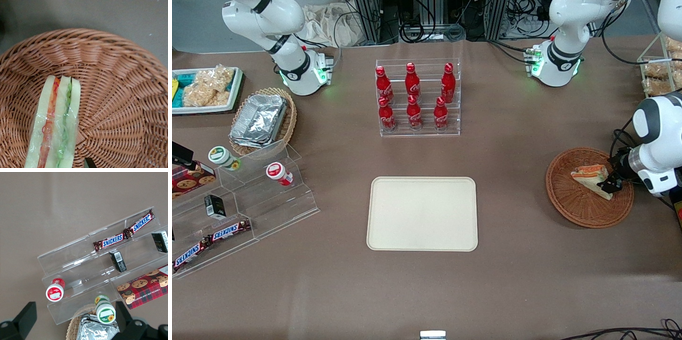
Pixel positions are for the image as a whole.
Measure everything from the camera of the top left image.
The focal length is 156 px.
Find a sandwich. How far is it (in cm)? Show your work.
Pixel: (54, 140)
Opposite edges: (32, 132), (75, 141)
Size in the image = sqrt((75 - 32)^2 + (141 - 132)^2) = 44 px
Actual size: about 5.0 cm
Depth = focal length * actual size / size in the image = 156 * 5.0 / 44 = 17.7 cm
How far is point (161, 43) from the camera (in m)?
0.214
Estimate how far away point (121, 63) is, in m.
0.195
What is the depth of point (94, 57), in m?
0.201
